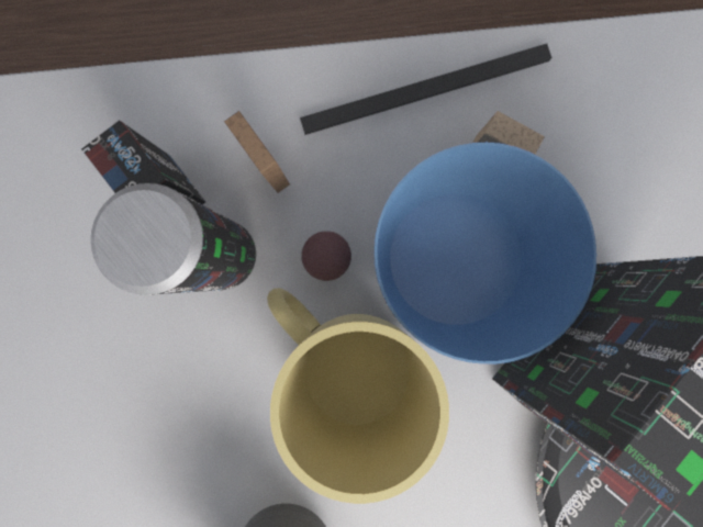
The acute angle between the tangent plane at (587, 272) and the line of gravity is 2°.
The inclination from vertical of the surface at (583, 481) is 90°.
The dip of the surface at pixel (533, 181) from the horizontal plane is 84°.
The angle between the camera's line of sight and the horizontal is 88°.
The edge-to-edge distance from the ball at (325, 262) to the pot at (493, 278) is 2.0cm.
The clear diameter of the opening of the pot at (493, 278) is 12.6cm.
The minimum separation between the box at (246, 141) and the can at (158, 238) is 3.6cm.
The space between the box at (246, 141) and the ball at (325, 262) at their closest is 4.3cm.
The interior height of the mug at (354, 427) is 10.4cm.
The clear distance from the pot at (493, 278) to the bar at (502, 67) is 6.8cm.
